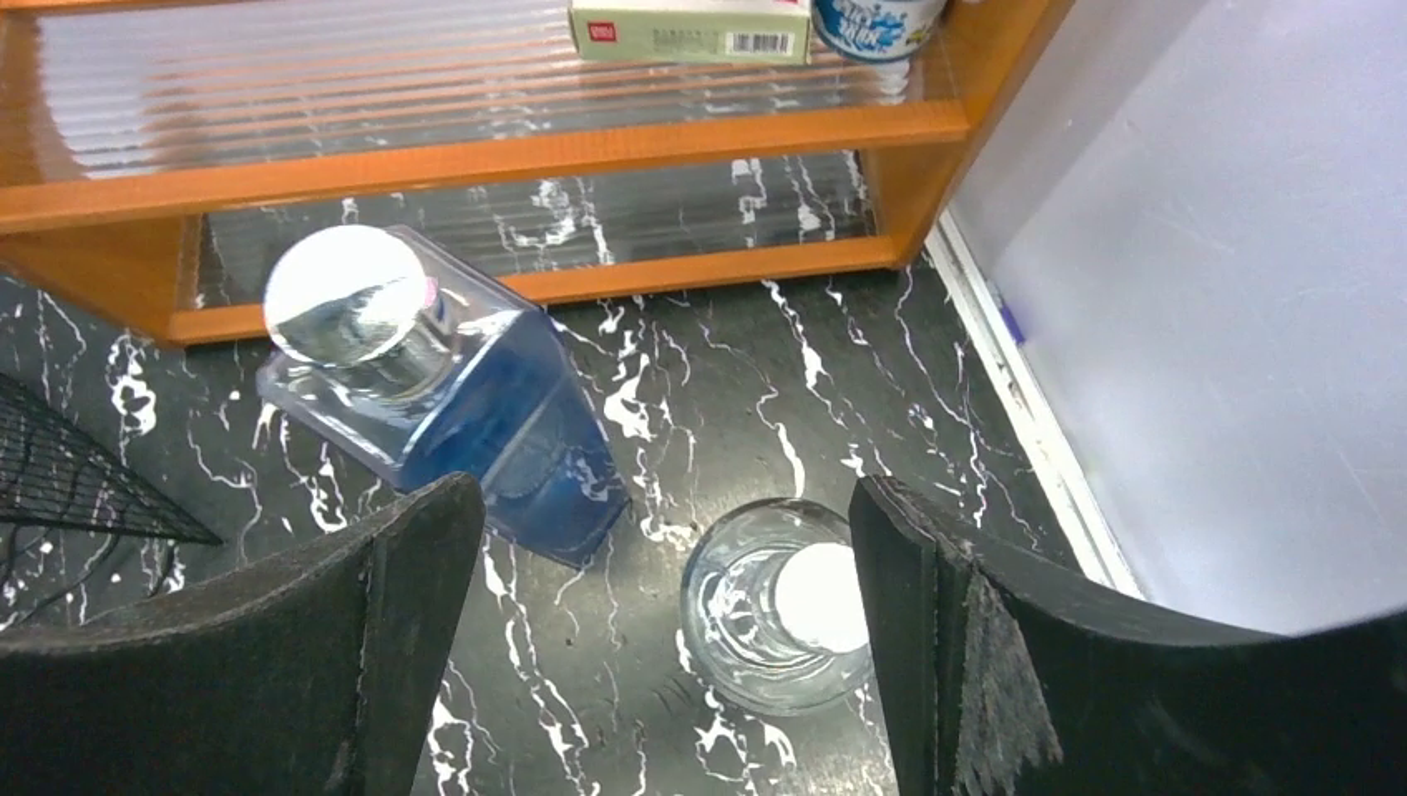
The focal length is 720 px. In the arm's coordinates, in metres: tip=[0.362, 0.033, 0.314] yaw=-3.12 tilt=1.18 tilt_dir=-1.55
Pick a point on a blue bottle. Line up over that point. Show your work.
Blue bottle: pixel (422, 372)
Going straight down, the gripper lands at: (687, 565)
Gap right in the image ≈ -0.056 m
Gap up in the image ≈ 0.029 m
Image right, in the arm's axes = (cos(yaw), sin(yaw)) = (cos(-3.12), sin(-3.12)) = (-1.000, -0.022)
Image up, in the arm's axes = (-sin(yaw), cos(yaw)) = (0.022, -1.000)
Move = gap right × image right + gap up × image up = -0.056 × (-1.000, -0.022) + 0.029 × (0.022, -1.000) = (0.057, -0.028) m
Target = tip + move = (0.362, 0.033) + (0.057, -0.028) = (0.419, 0.005) m
Length of the move = √(0.057² + (-0.028)²) = 0.064 m
Lined up before the move (within 0.02 m)? 0.064 ≥ 0.02, so no
